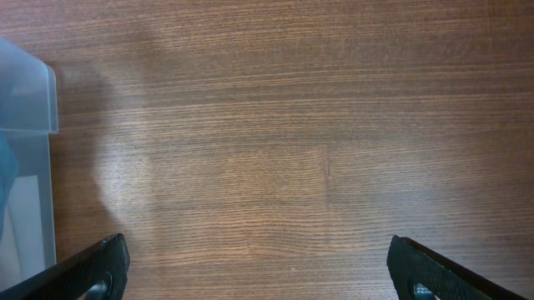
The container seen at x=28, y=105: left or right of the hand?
left
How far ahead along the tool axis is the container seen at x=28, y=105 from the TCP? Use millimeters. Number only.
150
